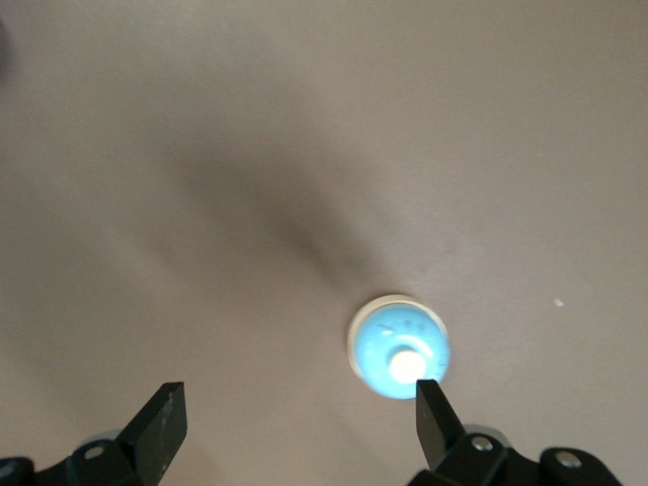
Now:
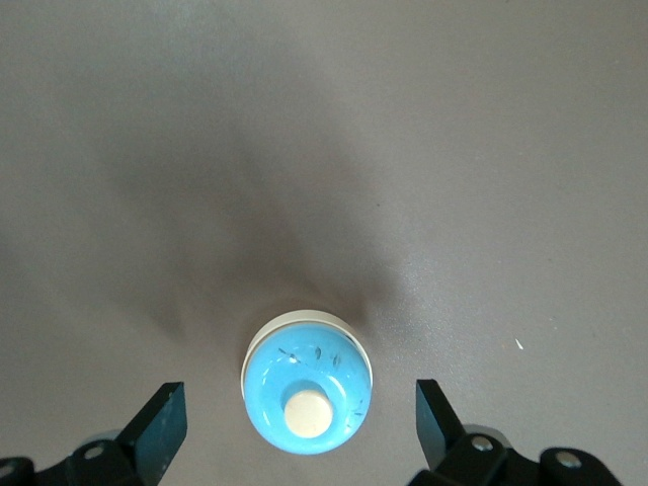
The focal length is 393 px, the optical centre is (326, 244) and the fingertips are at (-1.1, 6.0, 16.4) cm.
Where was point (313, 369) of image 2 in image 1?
[407, 336]
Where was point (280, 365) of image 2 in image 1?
[382, 336]
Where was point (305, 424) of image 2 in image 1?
[405, 375]
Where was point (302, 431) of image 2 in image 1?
[403, 380]
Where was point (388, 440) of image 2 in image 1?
[463, 387]
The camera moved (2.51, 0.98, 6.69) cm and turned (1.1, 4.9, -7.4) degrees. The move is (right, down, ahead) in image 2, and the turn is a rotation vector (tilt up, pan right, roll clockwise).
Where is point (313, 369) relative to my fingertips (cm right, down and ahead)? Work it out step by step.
Match in image 1: (407, 336)
Lens distortion: small
Corrected for the turn = (407, 336) rotated by (-1.1, -4.9, 7.4) degrees = (360, 350)
Disparity in x = 360 - 313 = 47 px
Pixels from centre = 360 - 326 = 34 px
Depth = (focal length × move right - pixels from centre × move ahead) / disparity = (393 × 2.51 - 34 × 6.69) / 47 = (986.43 - 227.46) / 47 = 758.97 / 47 = 16.1 cm
Right of the camera = (x - centre x) × depth / focal length = (313 - 326) × 16.1 / 393 = -0.5 cm
Down from the camera = (y - centre y) × depth / focal length = (369 - 244) × 16.1 / 393 = 5.1 cm
Offset = (right, down, depth) - fingertips = (-0.5, 5.1, 16.1) - (-1.1, 6.0, 16.4) = (0.6, -0.9, -0.3) cm
Between the fingers? yes
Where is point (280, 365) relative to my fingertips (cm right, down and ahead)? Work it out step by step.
Match in image 1: (382, 336)
Lens distortion: small
Corrected for the turn = (382, 336) rotated by (-1.1, -4.9, 7.4) degrees = (336, 348)
Disparity in x = 336 - 280 = 56 px
Pixels from centre = 336 - 326 = 10 px
Depth = (focal length × move right - pixels from centre × move ahead) / disparity = (393 × 2.51 - 10 × 6.69) / 56 = (986.43 - 66.9) / 56 = 919.53 / 56 = 16.4 cm
Right of the camera = (x - centre x) × depth / focal length = (280 - 326) × 16.4 / 393 = -1.9 cm
Down from the camera = (y - centre y) × depth / focal length = (365 - 244) × 16.4 / 393 = 5.0 cm
Offset = (right, down, depth) - fingertips = (-1.9, 5.0, 16.4) - (-1.1, 6.0, 16.4) = (-0.8, -1.0, 0.0) cm
Between the fingers? yes
